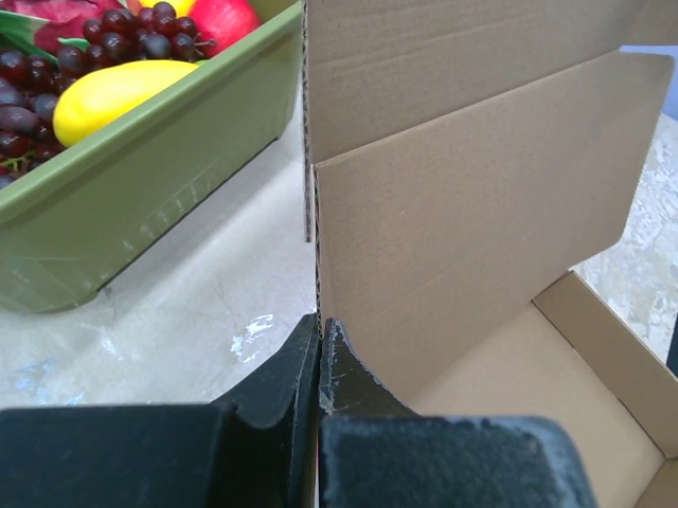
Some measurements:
**Which is the more faraway one, the surface at [622, 260] or the surface at [568, 272]? Use a full sentence.**
Of the surface at [622, 260] and the surface at [568, 272], the one farther from the camera is the surface at [622, 260].

**depth from camera for the surface at [449, 467]
Use a full sentence.**
Along the camera's viewing axis, the surface at [449, 467] is 30 mm out.

**Is the surface at [90, 484] nearer to the camera than the surface at [43, 118], or the other way round? Use a full sentence.**
In this photo, of the surface at [43, 118] and the surface at [90, 484], the one closer to the camera is the surface at [90, 484].

